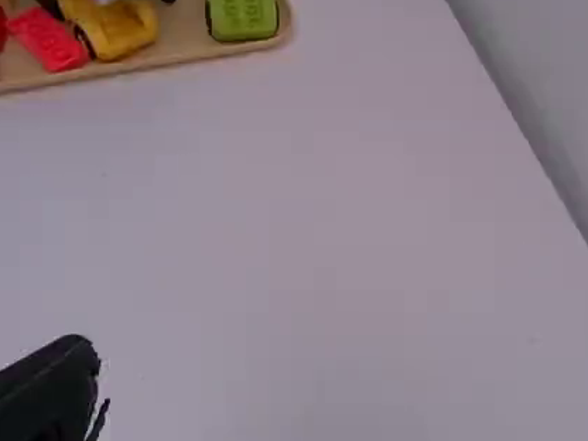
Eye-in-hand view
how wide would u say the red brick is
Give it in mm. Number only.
32

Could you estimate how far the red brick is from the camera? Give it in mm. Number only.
435

